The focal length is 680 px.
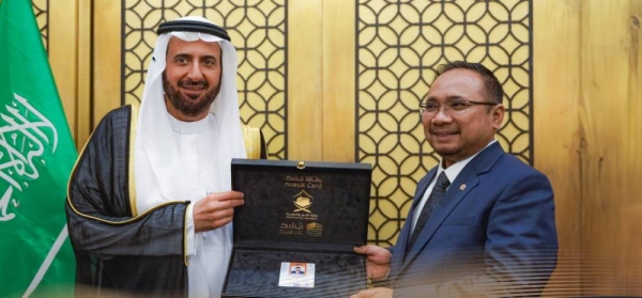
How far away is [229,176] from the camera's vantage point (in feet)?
8.39

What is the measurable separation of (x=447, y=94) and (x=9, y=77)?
75.1 inches

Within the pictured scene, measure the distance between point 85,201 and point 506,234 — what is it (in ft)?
4.93

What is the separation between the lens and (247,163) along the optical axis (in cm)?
227

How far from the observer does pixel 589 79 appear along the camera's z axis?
3031 mm

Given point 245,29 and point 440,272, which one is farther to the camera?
point 245,29

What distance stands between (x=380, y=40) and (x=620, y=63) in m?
1.07

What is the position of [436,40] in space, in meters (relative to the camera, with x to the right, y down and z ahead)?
(0.53, -0.50, 3.12)

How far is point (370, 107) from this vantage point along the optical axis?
314 cm

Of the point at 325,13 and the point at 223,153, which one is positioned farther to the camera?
the point at 325,13

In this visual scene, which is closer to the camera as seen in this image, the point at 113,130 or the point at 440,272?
the point at 440,272

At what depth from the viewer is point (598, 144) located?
119 inches

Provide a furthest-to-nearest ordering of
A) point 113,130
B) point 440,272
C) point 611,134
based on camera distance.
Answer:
point 611,134, point 113,130, point 440,272

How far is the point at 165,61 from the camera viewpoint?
8.65ft

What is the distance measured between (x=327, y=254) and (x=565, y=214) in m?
1.32

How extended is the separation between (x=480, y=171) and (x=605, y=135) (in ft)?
4.04

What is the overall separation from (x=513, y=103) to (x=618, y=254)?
1.64 m

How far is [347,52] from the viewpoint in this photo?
123 inches

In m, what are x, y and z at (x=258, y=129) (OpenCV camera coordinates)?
(-0.26, -0.08, 2.77)

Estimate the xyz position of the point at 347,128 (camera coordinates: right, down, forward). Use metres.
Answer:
(0.12, -0.09, 3.14)

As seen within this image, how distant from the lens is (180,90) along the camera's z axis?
8.50 feet

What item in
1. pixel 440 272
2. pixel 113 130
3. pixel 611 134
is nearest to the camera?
pixel 440 272

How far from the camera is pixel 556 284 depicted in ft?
4.44
